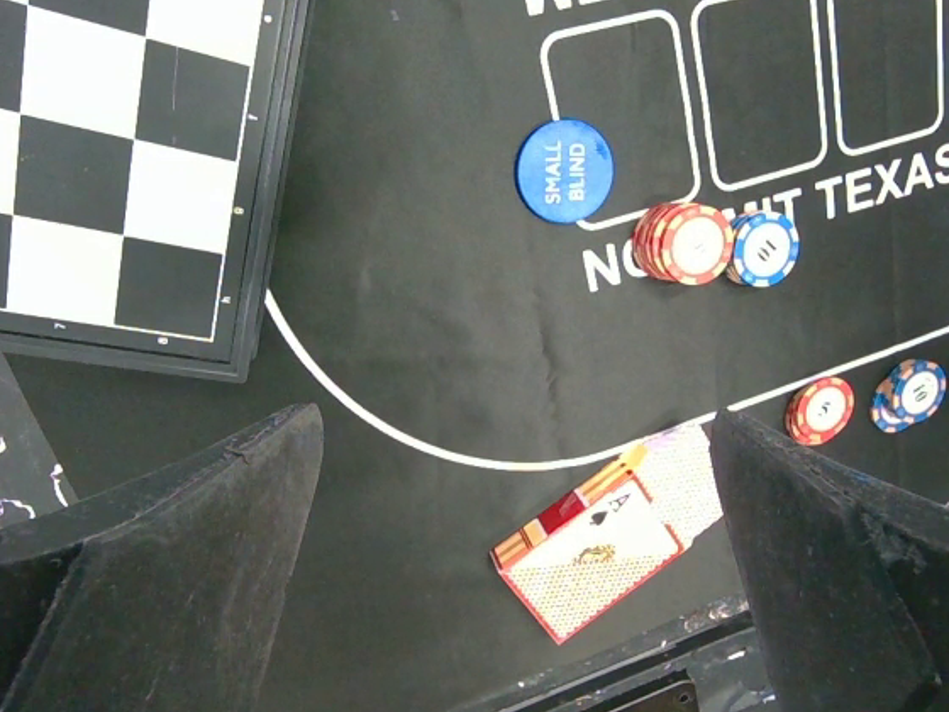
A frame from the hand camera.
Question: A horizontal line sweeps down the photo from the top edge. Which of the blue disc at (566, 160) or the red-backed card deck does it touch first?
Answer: the blue disc

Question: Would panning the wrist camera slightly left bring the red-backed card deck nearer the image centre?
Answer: no

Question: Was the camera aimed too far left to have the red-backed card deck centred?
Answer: yes

